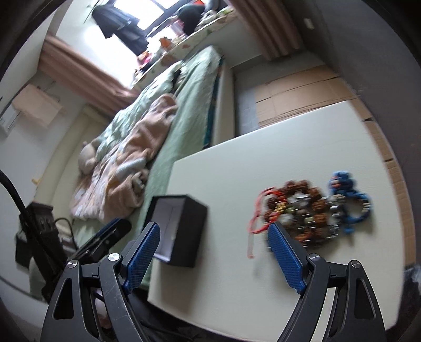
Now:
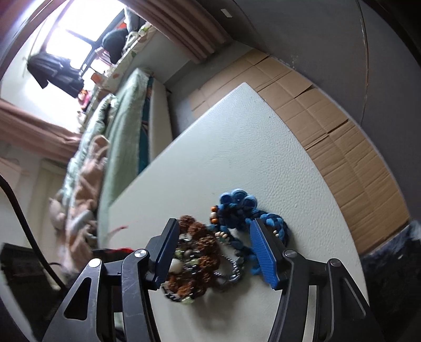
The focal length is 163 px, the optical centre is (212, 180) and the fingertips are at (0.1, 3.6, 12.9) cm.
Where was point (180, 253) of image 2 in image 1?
[293, 211]
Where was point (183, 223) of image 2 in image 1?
[302, 186]
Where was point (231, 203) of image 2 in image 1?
[342, 178]
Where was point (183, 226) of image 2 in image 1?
[302, 188]
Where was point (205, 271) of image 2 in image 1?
[318, 227]
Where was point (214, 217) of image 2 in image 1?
[337, 183]
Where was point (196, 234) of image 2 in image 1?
[315, 197]
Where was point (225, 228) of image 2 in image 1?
[344, 192]
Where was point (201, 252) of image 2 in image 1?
[316, 211]
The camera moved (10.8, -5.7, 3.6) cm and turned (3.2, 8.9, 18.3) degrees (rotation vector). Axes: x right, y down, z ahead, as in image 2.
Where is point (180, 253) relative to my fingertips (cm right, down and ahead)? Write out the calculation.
Match in image 1: (293, 211)
Lens distortion: too large to triangulate
Estimated depth ~ 14.6 cm
Right of the camera ~ -3.2 cm
Down from the camera ~ 7.1 cm
From the fingertips = (right, down, depth) - fingertips = (-3.2, 7.1, 14.6) - (0.1, 3.6, 12.9) = (-3.3, 3.5, 1.7) cm
Is that point where the fingertips would close? no
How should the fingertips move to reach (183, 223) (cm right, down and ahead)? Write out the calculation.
Match in image 1: (302, 186)
Lens distortion: too large to triangulate
Estimated depth ~ 15.9 cm
Right of the camera ~ -3.0 cm
Down from the camera ~ 4.3 cm
From the fingertips = (right, down, depth) - fingertips = (-3.0, 4.3, 15.9) - (0.1, 3.6, 12.9) = (-3.1, 0.7, 3.0) cm
Is that point where the fingertips would close? no
